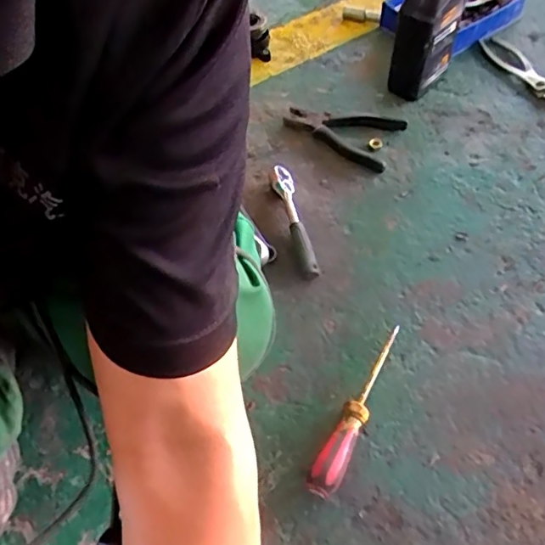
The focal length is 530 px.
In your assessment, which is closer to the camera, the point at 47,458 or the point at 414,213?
the point at 47,458

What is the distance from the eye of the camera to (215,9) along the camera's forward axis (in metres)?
0.20

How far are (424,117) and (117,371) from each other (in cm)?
72.2

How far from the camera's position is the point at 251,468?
31.0 cm

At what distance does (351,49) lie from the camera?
96.3 cm

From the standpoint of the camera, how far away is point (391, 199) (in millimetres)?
771

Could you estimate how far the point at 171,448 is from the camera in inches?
11.25

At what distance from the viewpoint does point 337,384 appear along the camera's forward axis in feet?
2.06

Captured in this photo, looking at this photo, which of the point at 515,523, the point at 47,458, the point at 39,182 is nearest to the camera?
the point at 39,182

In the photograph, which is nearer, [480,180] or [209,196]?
[209,196]

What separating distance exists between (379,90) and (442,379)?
19.81 inches

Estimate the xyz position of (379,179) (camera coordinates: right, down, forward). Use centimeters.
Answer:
(16.0, -13.8, 79.3)

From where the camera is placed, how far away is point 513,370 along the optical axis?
63.1cm

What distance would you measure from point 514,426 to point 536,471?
0.05 m

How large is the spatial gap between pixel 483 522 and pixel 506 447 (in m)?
0.08

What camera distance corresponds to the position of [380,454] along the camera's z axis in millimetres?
582

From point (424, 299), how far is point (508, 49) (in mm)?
516

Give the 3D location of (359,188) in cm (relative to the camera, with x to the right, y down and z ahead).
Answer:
(12.8, -12.3, 78.5)

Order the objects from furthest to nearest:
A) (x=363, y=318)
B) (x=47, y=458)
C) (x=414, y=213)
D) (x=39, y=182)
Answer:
1. (x=414, y=213)
2. (x=363, y=318)
3. (x=47, y=458)
4. (x=39, y=182)

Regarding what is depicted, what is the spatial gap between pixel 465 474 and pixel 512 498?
0.05m

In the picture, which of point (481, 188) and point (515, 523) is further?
point (481, 188)

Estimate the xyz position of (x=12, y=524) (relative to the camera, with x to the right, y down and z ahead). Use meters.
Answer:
(-0.275, 0.266, 0.563)

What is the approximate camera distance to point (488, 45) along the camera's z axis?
0.93m
